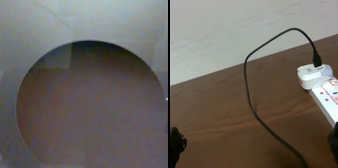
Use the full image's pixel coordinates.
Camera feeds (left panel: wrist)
est. distance the surface at 136,3 to the phone at 95,62 - 19 mm.
the phone at 95,62 depth (from camera) - 76 mm.
viewer distance to the surface at 87,156 - 85 mm.
the surface at 148,53 range from camera - 74 mm.
